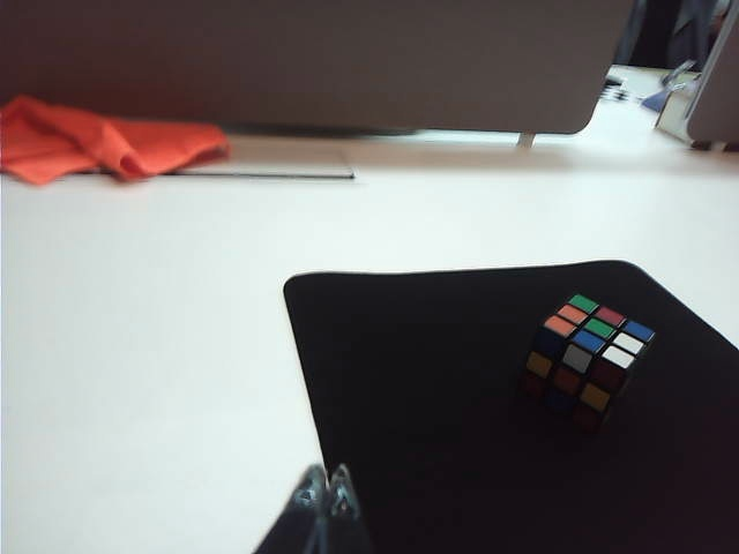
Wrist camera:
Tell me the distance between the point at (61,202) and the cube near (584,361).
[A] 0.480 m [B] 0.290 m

[A]

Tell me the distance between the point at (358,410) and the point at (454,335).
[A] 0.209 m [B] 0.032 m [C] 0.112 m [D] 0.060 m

[C]

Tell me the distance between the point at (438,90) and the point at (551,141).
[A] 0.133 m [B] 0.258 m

[B]

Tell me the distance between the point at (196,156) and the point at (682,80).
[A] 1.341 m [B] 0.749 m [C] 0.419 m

[A]

